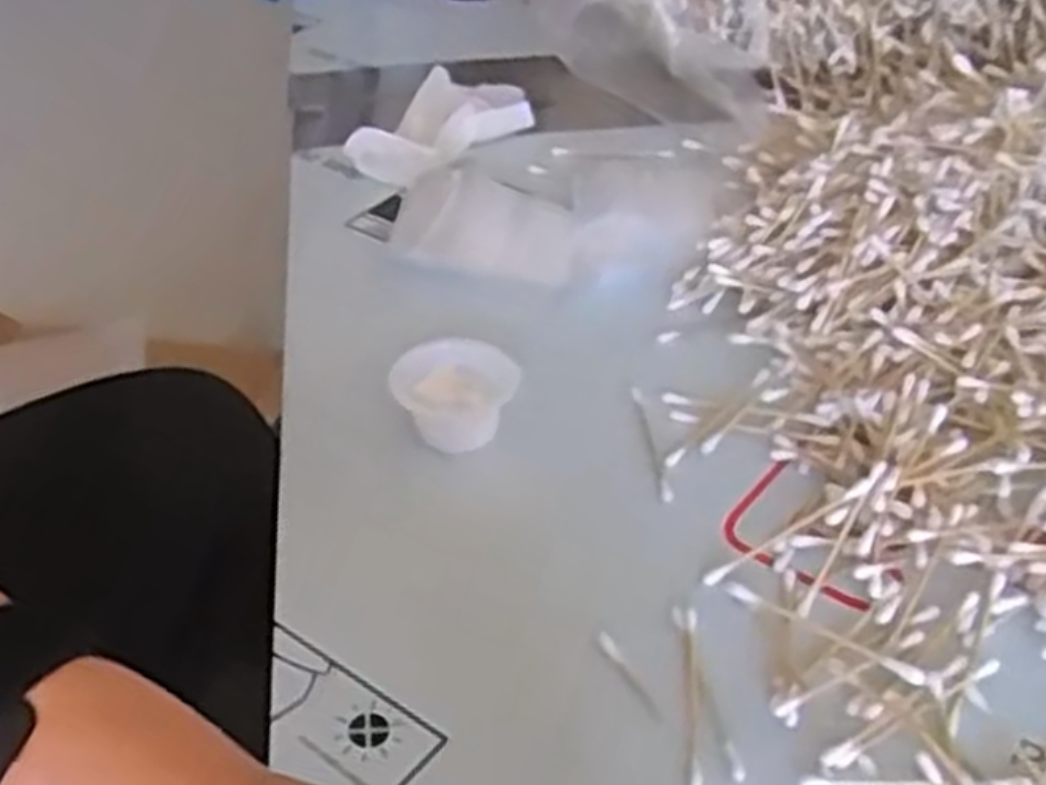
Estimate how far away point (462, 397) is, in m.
0.514
